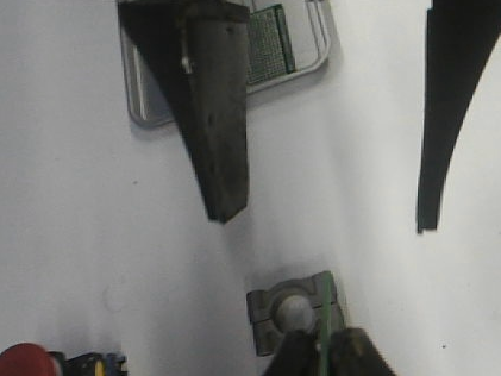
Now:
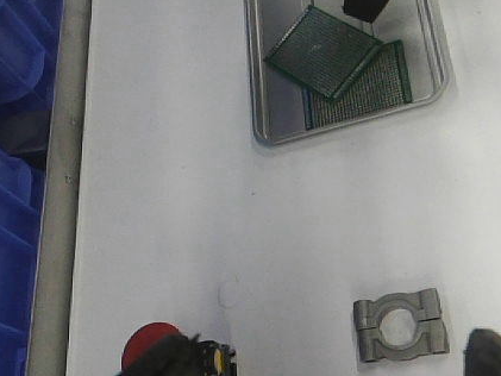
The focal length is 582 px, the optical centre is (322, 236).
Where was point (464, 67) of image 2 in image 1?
[348, 29]
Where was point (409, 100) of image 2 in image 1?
[292, 69]
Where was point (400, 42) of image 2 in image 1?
[280, 5]
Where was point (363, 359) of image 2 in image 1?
[258, 353]
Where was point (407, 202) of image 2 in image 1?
[297, 180]
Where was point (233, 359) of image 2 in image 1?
[124, 367]
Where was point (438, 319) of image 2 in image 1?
[333, 303]
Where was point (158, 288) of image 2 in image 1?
[39, 296]
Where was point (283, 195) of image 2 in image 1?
[167, 183]
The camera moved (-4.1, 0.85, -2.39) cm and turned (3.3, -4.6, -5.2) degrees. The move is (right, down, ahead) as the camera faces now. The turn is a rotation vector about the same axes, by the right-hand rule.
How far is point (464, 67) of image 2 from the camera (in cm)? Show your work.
Match in image 1: (348, 29)
Lens distortion: small
Corrected for the turn = (348, 29) rotated by (-3.3, 4.6, 5.2) degrees = (411, 70)
Parallax in x = 411 - 464 = -53 px
Pixels from centre = 411 - 322 = 89 px
Depth = (focal length · move right - pixels from centre · move ahead) / parallax = (582 · (-4.1) - 89 · (-2.39)) / (-53) = (-2386.2 - (-212.71)) / (-53) = -2173.49 / (-53) = 41.0 cm
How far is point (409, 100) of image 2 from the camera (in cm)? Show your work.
Match in image 1: (292, 69)
Lens distortion: small
Corrected for the turn = (292, 69) rotated by (-3.3, 4.6, 5.2) degrees = (352, 105)
Parallax in x = 352 - 409 = -57 px
Pixels from centre = 352 - 322 = 30 px
Depth = (focal length · move right - pixels from centre · move ahead) / parallax = (582 · (-4.1) - 30 · (-2.39)) / (-57) = (-2386.2 - (-71.7)) / (-57) = -2314.5 / (-57) = 40.6 cm
